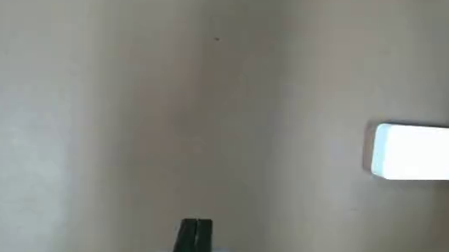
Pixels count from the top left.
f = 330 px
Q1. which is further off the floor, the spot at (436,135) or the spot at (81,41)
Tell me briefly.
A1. It's the spot at (436,135).

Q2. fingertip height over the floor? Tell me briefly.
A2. I'd estimate 27.9 cm.

